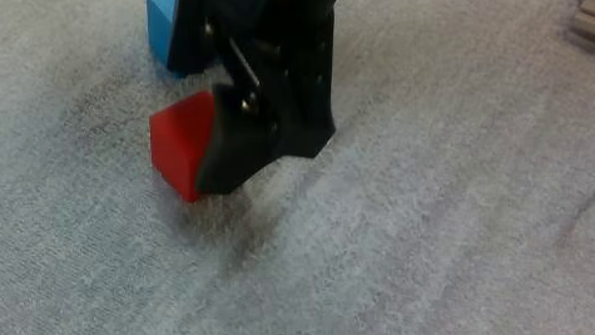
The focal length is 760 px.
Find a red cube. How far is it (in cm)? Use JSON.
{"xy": [183, 144], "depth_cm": 39.6}
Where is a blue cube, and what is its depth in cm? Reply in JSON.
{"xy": [159, 20], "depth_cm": 46.8}
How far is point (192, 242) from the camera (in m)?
0.415
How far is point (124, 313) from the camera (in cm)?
39.2
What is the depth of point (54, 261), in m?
0.409
